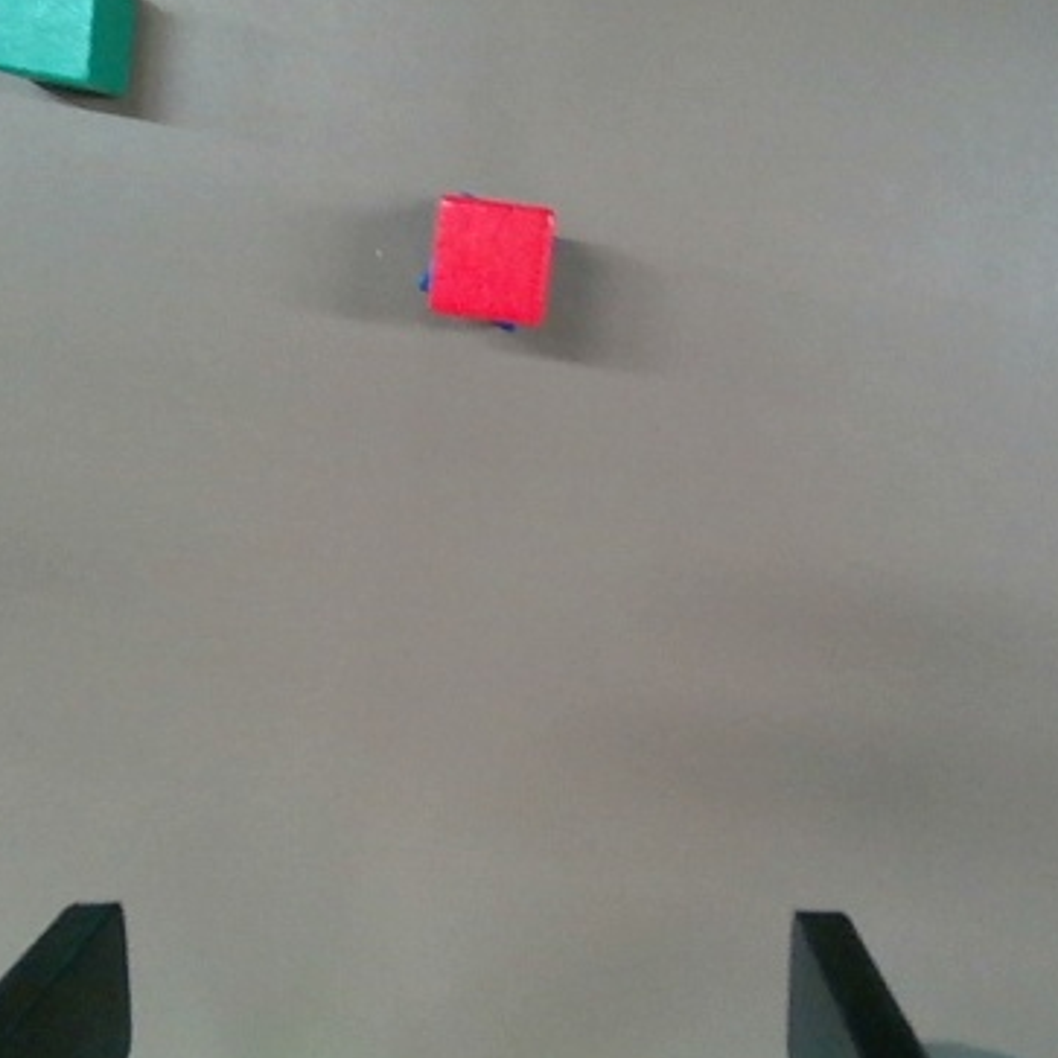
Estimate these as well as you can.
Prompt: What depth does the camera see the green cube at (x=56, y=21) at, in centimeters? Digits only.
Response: 49.6

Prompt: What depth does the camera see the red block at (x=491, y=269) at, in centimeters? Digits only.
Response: 48.6

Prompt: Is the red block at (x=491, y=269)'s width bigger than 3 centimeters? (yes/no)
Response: Yes

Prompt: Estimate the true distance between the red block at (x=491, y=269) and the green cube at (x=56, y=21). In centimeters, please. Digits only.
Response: 22.4

